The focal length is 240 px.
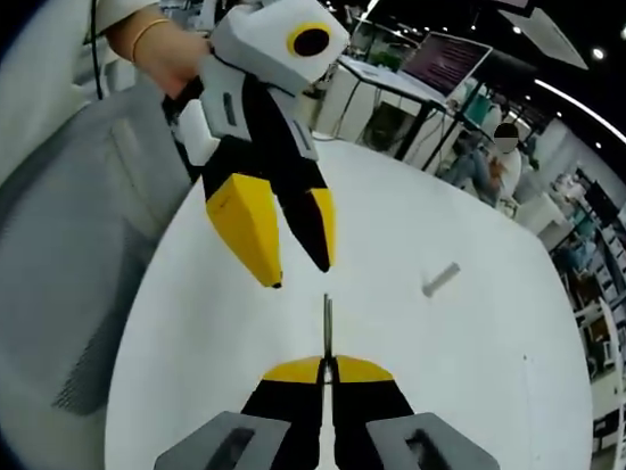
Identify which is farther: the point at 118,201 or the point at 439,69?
the point at 439,69

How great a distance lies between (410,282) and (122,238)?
37.4cm

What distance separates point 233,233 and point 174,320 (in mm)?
149

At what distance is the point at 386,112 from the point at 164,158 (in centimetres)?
227.8

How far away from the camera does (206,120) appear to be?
92mm

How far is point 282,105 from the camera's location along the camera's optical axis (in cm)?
14.5

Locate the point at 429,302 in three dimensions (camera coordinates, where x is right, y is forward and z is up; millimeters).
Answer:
(156, 287, -89)

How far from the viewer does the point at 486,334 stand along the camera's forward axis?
0.278 metres

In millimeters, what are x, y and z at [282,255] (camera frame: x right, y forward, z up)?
(-34, 270, -23)

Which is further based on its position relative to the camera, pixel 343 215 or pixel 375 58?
pixel 375 58

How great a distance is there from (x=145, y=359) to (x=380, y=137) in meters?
2.577

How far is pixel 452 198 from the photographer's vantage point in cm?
52.8

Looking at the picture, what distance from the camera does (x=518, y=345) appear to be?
0.917 feet

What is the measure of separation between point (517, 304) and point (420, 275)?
28.4 centimetres

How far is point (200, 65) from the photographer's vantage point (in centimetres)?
9.5

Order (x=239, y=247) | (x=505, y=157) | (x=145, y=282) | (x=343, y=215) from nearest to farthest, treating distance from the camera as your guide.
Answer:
(x=239, y=247) → (x=145, y=282) → (x=343, y=215) → (x=505, y=157)

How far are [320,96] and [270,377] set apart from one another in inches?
146.74

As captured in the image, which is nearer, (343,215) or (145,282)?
(145,282)

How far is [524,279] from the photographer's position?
0.423m

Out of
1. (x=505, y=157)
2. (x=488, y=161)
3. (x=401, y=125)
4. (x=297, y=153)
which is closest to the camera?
(x=297, y=153)

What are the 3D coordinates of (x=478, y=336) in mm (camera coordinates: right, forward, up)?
(244, 271, -146)

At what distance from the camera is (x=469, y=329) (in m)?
0.275

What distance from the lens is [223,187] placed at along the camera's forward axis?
0.303 ft
